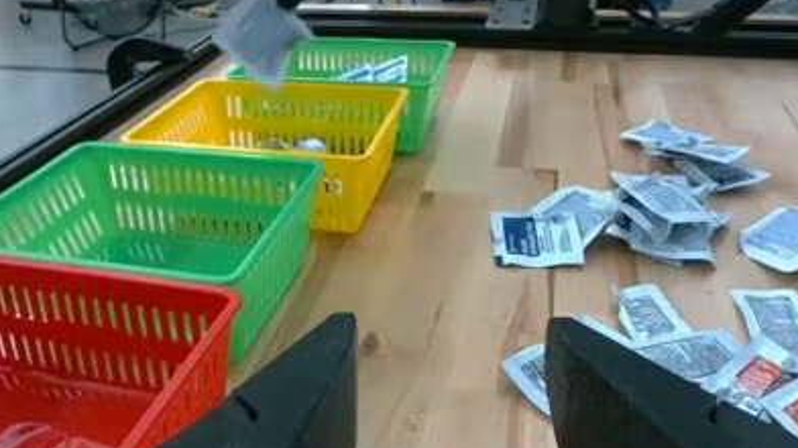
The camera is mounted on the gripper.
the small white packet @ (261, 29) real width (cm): 4.5
